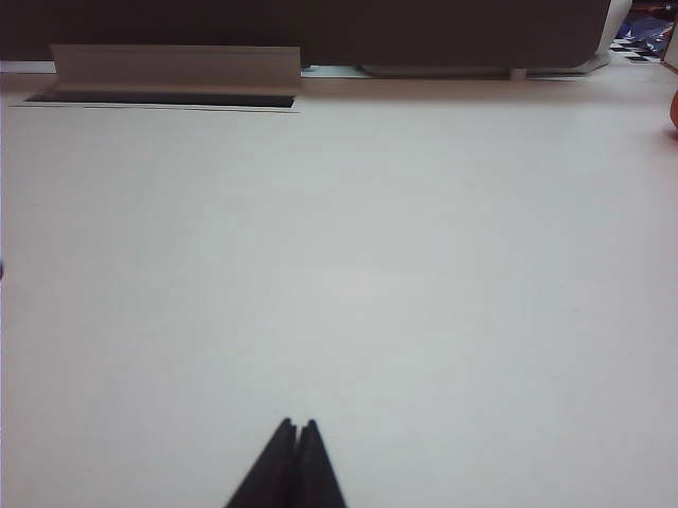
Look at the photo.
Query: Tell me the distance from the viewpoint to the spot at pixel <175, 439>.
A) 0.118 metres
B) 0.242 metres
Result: B
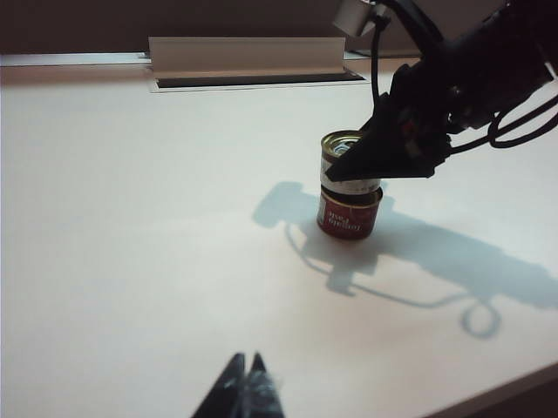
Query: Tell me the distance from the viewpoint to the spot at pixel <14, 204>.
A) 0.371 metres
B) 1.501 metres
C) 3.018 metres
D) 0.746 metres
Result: A
